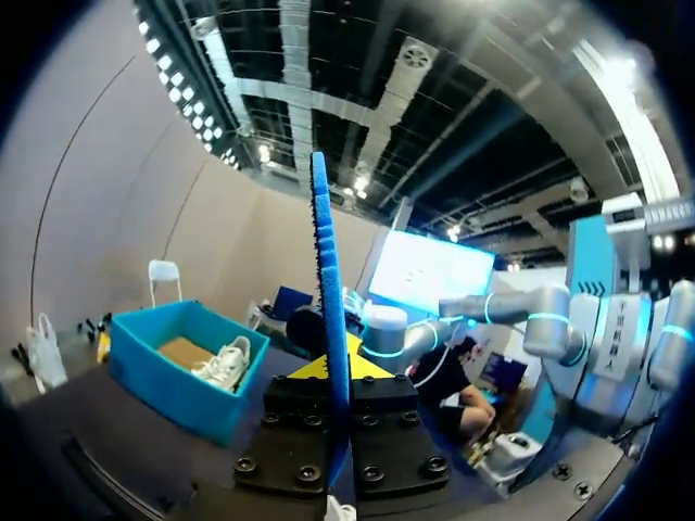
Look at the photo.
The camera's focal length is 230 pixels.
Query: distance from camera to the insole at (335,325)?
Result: Looks like 8 centimeters.
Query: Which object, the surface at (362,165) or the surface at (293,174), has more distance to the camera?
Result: The surface at (293,174) is farther.
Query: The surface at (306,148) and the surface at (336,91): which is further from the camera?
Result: That would be the surface at (306,148).
